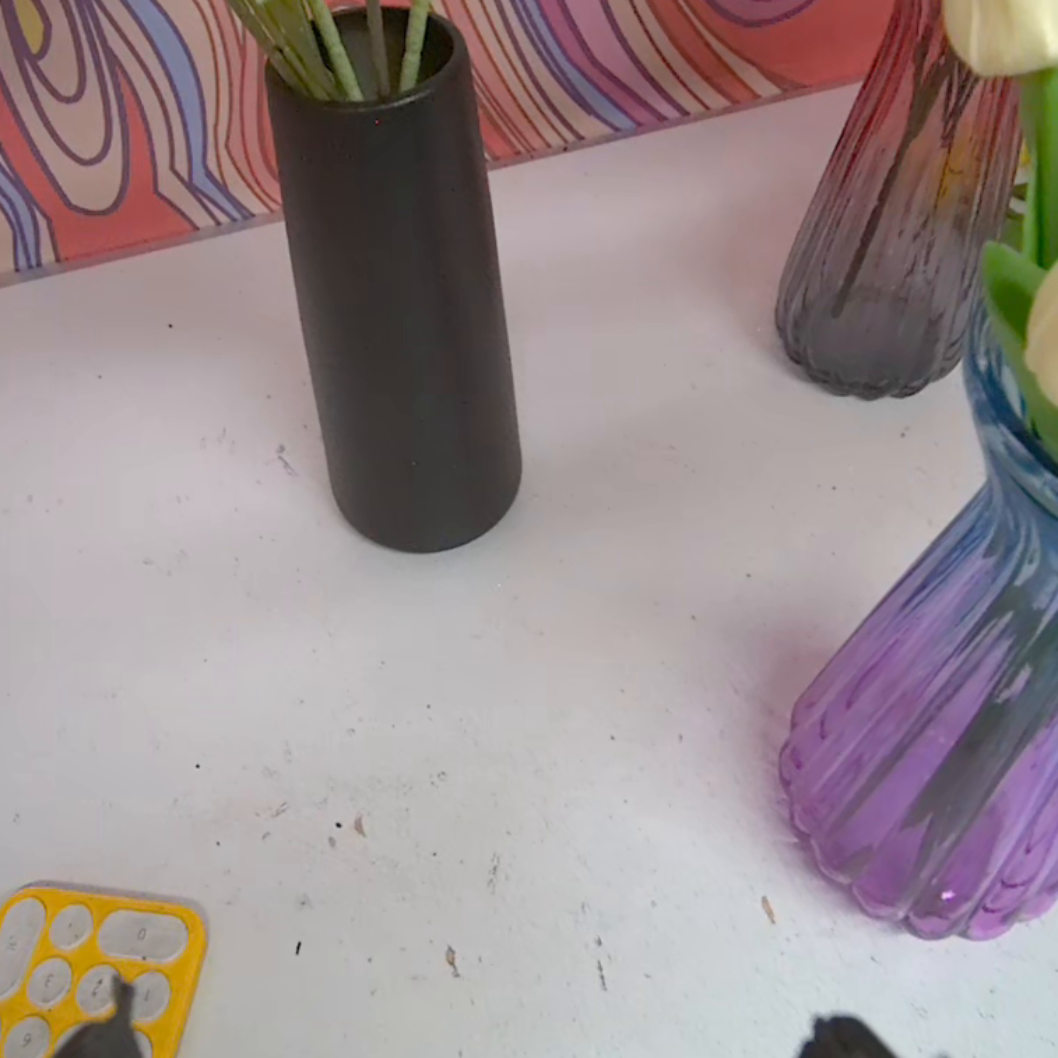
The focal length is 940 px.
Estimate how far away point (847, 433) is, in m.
0.490
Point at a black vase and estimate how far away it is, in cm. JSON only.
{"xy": [387, 197], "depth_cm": 32.6}
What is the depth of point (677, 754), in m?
0.395
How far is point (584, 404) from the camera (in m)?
0.515
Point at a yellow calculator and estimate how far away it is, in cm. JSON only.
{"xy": [70, 942], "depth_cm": 36.1}
